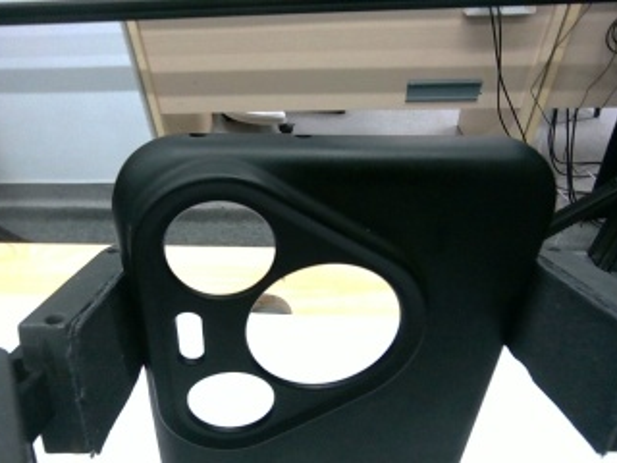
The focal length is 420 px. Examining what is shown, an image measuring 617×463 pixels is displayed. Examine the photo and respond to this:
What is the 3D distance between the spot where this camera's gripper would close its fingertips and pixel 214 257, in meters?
0.302

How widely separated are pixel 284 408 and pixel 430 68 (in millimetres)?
1300

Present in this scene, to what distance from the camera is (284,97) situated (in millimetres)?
1310

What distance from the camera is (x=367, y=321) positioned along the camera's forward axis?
31.6cm

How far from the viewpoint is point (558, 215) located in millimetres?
1114

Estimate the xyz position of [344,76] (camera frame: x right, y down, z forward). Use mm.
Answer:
(105, -466, 1259)

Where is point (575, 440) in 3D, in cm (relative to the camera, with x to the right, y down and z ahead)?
(15.3, 12.0, 24.5)

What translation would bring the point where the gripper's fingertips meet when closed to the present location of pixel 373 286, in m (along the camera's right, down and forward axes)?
(0.051, 0.041, 0.249)

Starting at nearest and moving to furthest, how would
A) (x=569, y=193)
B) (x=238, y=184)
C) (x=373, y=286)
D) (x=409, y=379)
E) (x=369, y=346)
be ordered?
1. (x=238, y=184)
2. (x=409, y=379)
3. (x=369, y=346)
4. (x=373, y=286)
5. (x=569, y=193)

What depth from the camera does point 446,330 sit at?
0.087 meters

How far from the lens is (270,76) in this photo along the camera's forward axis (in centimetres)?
126.9

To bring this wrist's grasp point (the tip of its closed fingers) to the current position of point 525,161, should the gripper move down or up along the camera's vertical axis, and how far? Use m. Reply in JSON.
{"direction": "up", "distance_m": 0.019}

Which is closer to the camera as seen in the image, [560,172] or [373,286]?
[373,286]

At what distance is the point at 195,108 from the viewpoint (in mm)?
1348

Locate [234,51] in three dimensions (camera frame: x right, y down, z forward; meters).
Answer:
(-0.220, -0.531, 1.221)

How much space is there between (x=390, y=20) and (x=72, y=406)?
1268 millimetres

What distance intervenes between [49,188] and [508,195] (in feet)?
5.776

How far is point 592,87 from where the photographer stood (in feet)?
4.045

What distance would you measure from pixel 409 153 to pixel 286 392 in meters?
0.054

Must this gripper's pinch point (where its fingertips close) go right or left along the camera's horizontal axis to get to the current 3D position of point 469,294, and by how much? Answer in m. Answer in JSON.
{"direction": "right", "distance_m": 0.028}

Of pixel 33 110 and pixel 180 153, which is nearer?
pixel 180 153

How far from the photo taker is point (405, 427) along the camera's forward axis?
96 millimetres

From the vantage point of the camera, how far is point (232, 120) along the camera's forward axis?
77.00 inches

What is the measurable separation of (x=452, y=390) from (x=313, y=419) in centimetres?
3.1

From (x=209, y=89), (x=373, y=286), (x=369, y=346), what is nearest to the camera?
(x=369, y=346)

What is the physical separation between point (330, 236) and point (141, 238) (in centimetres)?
3.3

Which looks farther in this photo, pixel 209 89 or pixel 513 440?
pixel 209 89
